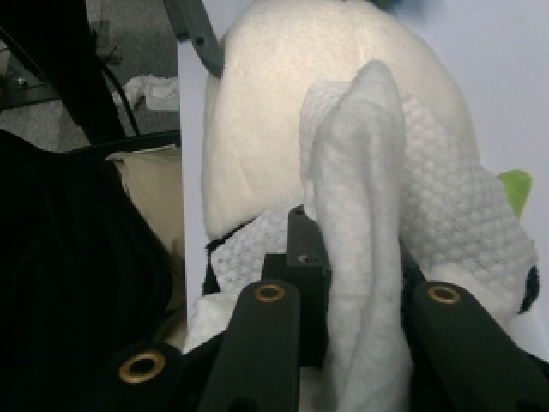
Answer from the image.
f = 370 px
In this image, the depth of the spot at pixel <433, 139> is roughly 9.7 centimeters.
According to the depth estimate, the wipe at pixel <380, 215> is 7.9 centimeters from the camera.
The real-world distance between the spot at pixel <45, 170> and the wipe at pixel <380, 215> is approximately 38.0 centimeters.
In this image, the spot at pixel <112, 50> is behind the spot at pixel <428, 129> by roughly 124.7 centimeters.
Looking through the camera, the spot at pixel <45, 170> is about 36.9 centimeters away.
